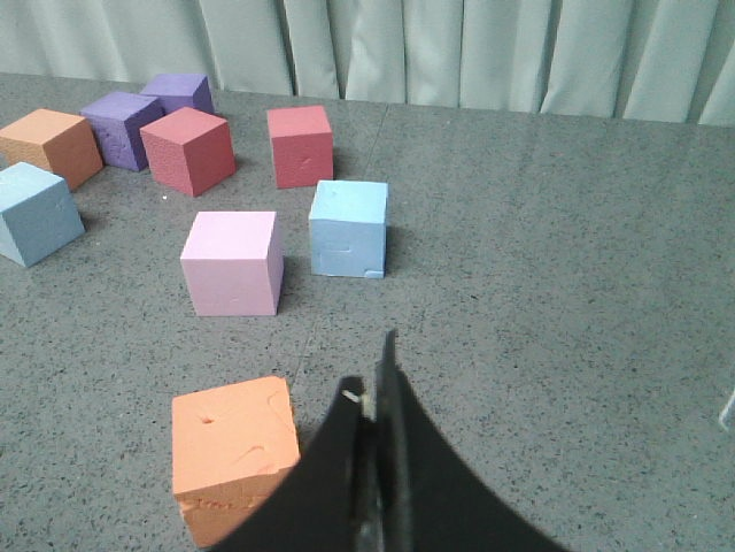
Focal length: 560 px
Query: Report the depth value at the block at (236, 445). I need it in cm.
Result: 29.5 centimetres
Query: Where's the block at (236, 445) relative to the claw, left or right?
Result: left
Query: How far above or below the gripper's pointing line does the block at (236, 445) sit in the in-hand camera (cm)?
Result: down 12.1 centimetres
